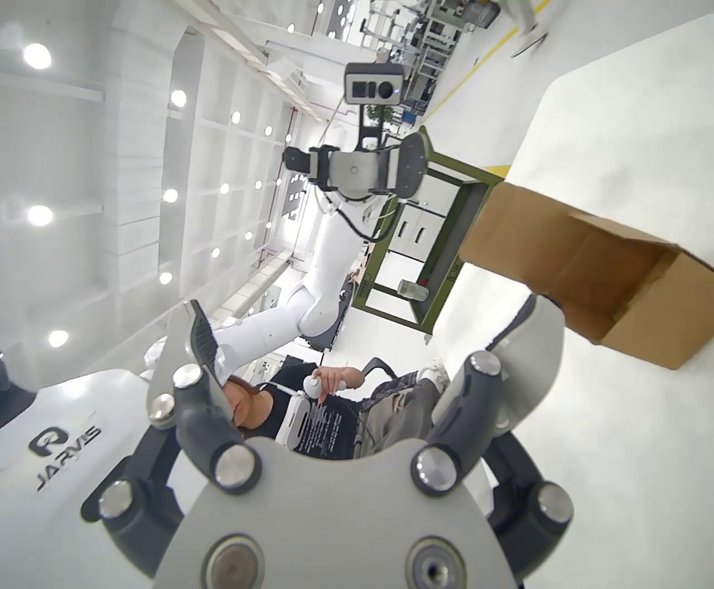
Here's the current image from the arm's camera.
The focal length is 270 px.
Tell me the distance from the viewpoint to the carton near (584, 269).
A. 9 inches B. 3 inches C. 16 inches D. 5 inches
=> A
Distance from camera to the spot at (527, 423): does it exceed 5.9 inches?
A. Yes B. No
=> A
Out of the spot at (246, 58) and the spot at (565, 112), which one is the farther away?
A. the spot at (246, 58) B. the spot at (565, 112)
=> A
Is the spot at (577, 233) or the spot at (453, 370) the nearer one?
A. the spot at (453, 370) B. the spot at (577, 233)
=> B
